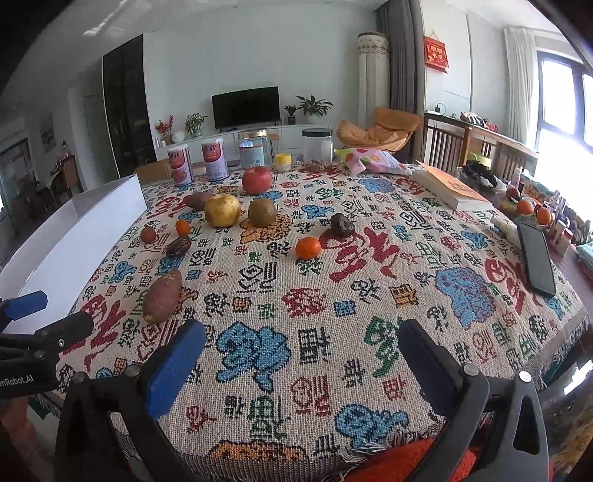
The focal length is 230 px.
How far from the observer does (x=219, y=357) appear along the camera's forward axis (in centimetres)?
19.1

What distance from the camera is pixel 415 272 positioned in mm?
269

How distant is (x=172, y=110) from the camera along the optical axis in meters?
2.265

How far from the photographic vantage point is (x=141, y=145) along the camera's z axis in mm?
2376

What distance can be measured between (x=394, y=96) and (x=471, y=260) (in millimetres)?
2684

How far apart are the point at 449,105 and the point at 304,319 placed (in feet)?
9.286

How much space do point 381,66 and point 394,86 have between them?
12.18 inches

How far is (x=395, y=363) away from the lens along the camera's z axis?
0.179 meters

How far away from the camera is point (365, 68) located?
1.975 meters

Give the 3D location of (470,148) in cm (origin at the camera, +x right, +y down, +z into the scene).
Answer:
(176.7, -110.1, 167.7)

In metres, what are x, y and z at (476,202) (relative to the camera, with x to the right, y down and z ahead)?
(0.407, -0.121, 0.402)

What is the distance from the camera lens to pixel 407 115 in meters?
1.833

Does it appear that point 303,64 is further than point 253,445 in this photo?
Yes

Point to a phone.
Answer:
[536,258]

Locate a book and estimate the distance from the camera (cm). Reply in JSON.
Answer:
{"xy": [450, 187], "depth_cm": 42.1}

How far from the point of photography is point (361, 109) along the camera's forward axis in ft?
7.610

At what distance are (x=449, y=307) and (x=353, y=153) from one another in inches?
18.98

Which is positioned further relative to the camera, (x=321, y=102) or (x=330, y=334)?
(x=321, y=102)

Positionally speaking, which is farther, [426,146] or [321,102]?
[321,102]
